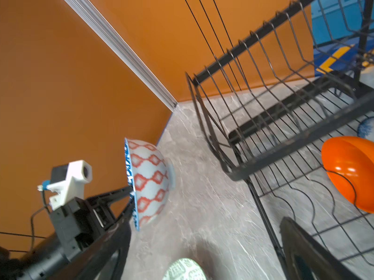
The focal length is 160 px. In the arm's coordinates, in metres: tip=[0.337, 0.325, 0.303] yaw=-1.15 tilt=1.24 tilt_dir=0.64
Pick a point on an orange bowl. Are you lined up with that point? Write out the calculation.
Orange bowl: at (362, 174)
Spot straight below the gripper: (288, 260)
Error right in the image: about 0.151 m
Error up in the image: about 0.092 m
Image right, in the arm's axes = (cos(yaw), sin(yaw)) = (cos(-1.15), sin(-1.15)) = (0.408, -0.913)
Image up, in the arm's axes = (-sin(yaw), cos(yaw)) = (0.913, 0.408)
Move = error right * image right + error up * image up = 0.151 * (0.408, -0.913) + 0.092 * (0.913, 0.408) = (0.146, -0.100) m
Goal = tip + move = (0.337, 0.325) + (0.146, -0.100) = (0.483, 0.225) m
Distance to move = sqrt(0.146^2 + (-0.100)^2) = 0.177 m
Lined up (within 0.02 m)? 0.177 >= 0.02, so no
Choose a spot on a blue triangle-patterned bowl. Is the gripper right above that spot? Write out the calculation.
Blue triangle-patterned bowl: at (151, 179)
Spot straight below the gripper: (288, 260)
Error right in the image: about -0.084 m
Error up in the image: about 0.058 m
Image right, in the arm's axes = (cos(yaw), sin(yaw)) = (cos(-1.15), sin(-1.15)) = (0.408, -0.913)
Image up, in the arm's axes = (-sin(yaw), cos(yaw)) = (0.913, 0.408)
Move = error right * image right + error up * image up = -0.084 * (0.408, -0.913) + 0.058 * (0.913, 0.408) = (0.019, 0.100) m
Goal = tip + move = (0.337, 0.325) + (0.019, 0.100) = (0.356, 0.425) m
Distance to move = sqrt(0.019^2 + 0.100^2) = 0.102 m
Lined up (within 0.02 m)? 0.102 >= 0.02, so no
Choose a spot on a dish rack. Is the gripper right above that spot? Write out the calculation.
Dish rack: at (301, 143)
Spot straight below the gripper: (288, 260)
Error right in the image: about 0.071 m
Error up in the image: about 0.058 m
Image right, in the arm's axes = (cos(yaw), sin(yaw)) = (cos(-1.15), sin(-1.15)) = (0.408, -0.913)
Image up, in the arm's axes = (-sin(yaw), cos(yaw)) = (0.913, 0.408)
Move = error right * image right + error up * image up = 0.071 * (0.408, -0.913) + 0.058 * (0.913, 0.408) = (0.082, -0.041) m
Goal = tip + move = (0.337, 0.325) + (0.082, -0.041) = (0.419, 0.284) m
Distance to move = sqrt(0.082^2 + (-0.041)^2) = 0.092 m
Lined up (within 0.02 m)? 0.092 >= 0.02, so no
